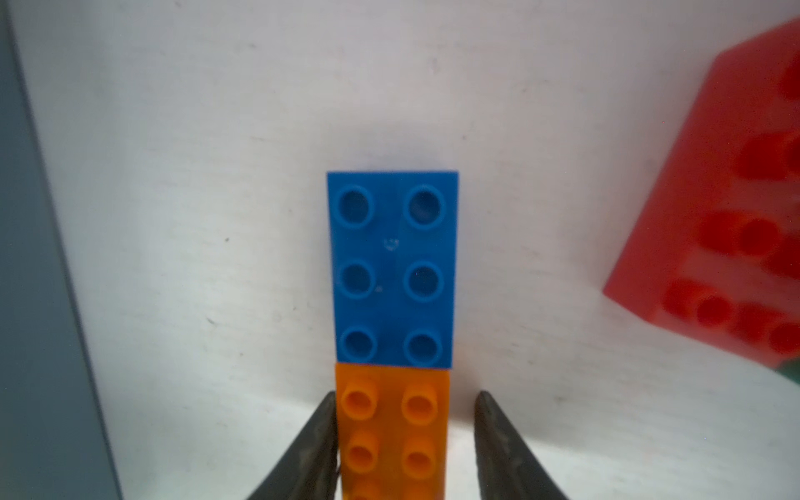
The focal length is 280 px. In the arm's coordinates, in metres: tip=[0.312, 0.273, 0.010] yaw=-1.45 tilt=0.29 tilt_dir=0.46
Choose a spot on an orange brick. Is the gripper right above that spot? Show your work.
Orange brick: at (392, 428)
Spot straight below the gripper: (404, 408)
Error right in the picture ≈ -0.001 m
Error up in the picture ≈ 0.008 m, ignoring height (the point only appears below the landing spot because of the viewpoint)
Picture right, in the arm's axes = (cos(yaw), sin(yaw)) = (cos(-1.45), sin(-1.45)) = (0.121, -0.993)
Picture up, in the arm's axes = (-sin(yaw), cos(yaw)) = (0.993, 0.121)
Move = error right · picture right + error up · picture up = -0.001 · (0.121, -0.993) + 0.008 · (0.993, 0.121) = (0.008, 0.002) m
Goal = tip + move = (0.312, 0.273) + (0.008, 0.002) = (0.320, 0.275) m
Length of the move = √(0.008² + 0.002²) = 0.008 m
Lined up (within 0.02 m)? 0.008 < 0.02, so yes
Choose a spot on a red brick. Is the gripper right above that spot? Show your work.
Red brick: at (726, 208)
Spot straight below the gripper: (404, 408)
Error right in the picture ≈ 0.072 m
Error up in the picture ≈ 0.065 m
Picture right, in the arm's axes = (cos(yaw), sin(yaw)) = (cos(-1.45), sin(-1.45)) = (0.121, -0.993)
Picture up, in the arm's axes = (-sin(yaw), cos(yaw)) = (0.993, 0.121)
Move = error right · picture right + error up · picture up = 0.072 · (0.121, -0.993) + 0.065 · (0.993, 0.121) = (0.073, -0.064) m
Goal = tip + move = (0.312, 0.273) + (0.073, -0.064) = (0.385, 0.209) m
Length of the move = √(0.073² + (-0.064)²) = 0.097 m
Lined up (within 0.02 m)? 0.097 ≥ 0.02, so no
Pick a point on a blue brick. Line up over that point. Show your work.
Blue brick: at (392, 268)
Spot straight below the gripper: (404, 408)
Error right in the picture ≈ -0.001 m
Error up in the picture ≈ 0.050 m
Picture right, in the arm's axes = (cos(yaw), sin(yaw)) = (cos(-1.45), sin(-1.45)) = (0.121, -0.993)
Picture up, in the arm's axes = (-sin(yaw), cos(yaw)) = (0.993, 0.121)
Move = error right · picture right + error up · picture up = -0.001 · (0.121, -0.993) + 0.050 · (0.993, 0.121) = (0.050, 0.007) m
Goal = tip + move = (0.312, 0.273) + (0.050, 0.007) = (0.362, 0.280) m
Length of the move = √(0.050² + 0.007²) = 0.050 m
Lined up before moving (within 0.02 m)? 0.050 ≥ 0.02, so no
